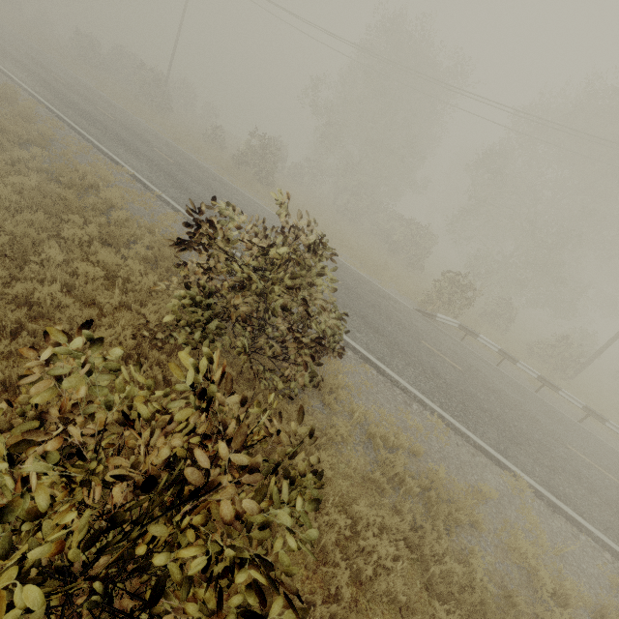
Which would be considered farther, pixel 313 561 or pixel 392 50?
pixel 392 50

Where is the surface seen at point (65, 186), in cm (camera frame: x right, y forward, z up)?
(-759, 962, 383)

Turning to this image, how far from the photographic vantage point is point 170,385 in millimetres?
5816

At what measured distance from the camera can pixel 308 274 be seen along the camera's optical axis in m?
5.88

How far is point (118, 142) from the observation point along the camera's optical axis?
15352 mm

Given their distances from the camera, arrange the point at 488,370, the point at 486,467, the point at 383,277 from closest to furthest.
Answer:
the point at 486,467
the point at 488,370
the point at 383,277

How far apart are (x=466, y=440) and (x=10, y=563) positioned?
9.52 metres

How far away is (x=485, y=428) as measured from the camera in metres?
9.13

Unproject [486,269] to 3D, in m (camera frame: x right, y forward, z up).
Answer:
(13.54, 23.73, 3.08)

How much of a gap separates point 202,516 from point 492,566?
22.0ft

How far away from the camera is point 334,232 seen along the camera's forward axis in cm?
2092

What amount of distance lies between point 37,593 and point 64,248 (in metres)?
8.31

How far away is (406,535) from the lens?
5.25 m

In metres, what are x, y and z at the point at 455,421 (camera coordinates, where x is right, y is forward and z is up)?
(4.14, 8.80, -3.18)

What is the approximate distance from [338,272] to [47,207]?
34.5 feet

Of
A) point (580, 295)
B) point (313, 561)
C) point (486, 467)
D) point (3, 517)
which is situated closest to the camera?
point (3, 517)

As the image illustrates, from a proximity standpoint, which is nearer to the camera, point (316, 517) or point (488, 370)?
point (316, 517)

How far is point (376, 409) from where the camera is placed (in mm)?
7785

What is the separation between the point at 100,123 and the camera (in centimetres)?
1659

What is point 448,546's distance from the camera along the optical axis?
5.43 metres

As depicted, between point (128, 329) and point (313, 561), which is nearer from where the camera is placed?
point (313, 561)

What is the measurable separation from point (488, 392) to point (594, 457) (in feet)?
13.6
